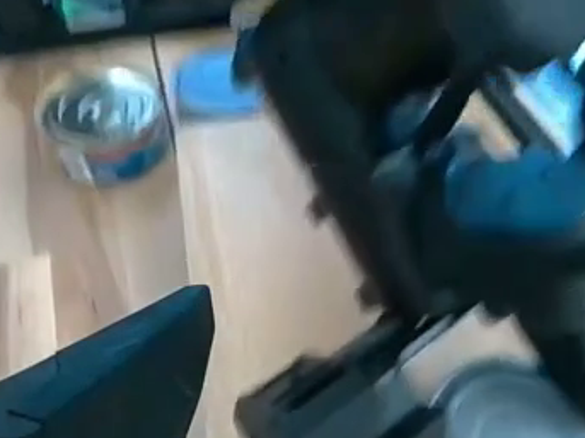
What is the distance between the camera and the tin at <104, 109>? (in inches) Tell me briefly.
Looks like 15.6 in.
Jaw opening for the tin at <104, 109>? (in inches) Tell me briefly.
3.1 in wide.
